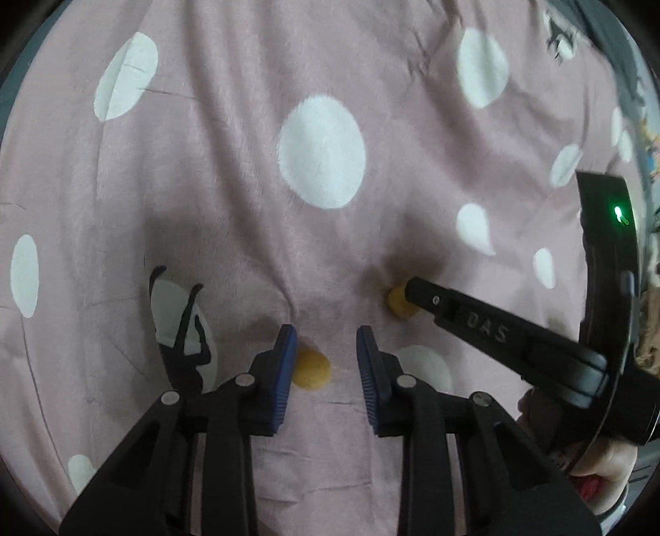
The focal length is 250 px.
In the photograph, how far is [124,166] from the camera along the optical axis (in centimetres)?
10.7

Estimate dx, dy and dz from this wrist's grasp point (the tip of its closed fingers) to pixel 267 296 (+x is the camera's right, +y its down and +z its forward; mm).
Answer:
(-36, -20, 12)

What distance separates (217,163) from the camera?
0.393 ft

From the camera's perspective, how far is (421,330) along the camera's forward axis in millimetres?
199

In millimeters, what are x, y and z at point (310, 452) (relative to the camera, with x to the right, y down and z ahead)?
(-13, 119, 133)

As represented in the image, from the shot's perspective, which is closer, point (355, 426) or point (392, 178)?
point (355, 426)

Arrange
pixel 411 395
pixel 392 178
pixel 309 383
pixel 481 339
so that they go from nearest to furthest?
pixel 411 395
pixel 481 339
pixel 309 383
pixel 392 178

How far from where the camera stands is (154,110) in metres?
0.104

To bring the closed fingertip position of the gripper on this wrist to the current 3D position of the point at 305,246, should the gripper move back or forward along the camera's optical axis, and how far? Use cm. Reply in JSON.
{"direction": "forward", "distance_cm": 3.4}

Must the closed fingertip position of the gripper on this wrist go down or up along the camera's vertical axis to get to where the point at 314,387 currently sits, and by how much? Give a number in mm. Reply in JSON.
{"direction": "down", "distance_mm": 39}

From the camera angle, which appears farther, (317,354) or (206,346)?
(317,354)

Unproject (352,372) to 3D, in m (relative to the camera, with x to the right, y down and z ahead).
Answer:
(0.015, 0.073, 0.169)

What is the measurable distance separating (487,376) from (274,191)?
240mm

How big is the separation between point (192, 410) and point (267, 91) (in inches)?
6.27

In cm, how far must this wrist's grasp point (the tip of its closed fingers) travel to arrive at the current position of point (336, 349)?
4.9

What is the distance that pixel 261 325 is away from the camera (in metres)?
0.134

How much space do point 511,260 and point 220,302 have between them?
1.054 ft

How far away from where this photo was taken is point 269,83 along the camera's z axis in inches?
4.58

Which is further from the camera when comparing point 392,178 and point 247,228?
point 392,178

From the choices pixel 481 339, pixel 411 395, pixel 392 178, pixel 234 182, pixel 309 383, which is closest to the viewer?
pixel 411 395

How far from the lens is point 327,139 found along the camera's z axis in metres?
0.143

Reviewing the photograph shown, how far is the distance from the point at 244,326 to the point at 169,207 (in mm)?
75

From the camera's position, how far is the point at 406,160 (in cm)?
18.8

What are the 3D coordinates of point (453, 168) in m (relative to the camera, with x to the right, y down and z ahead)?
(0.118, -0.097, 0.209)

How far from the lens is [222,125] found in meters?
0.111

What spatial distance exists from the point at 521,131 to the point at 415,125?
12.0cm
